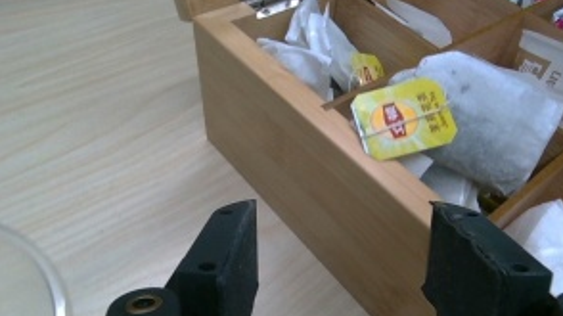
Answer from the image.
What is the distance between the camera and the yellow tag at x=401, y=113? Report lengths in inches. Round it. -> About 6 inches from the camera.
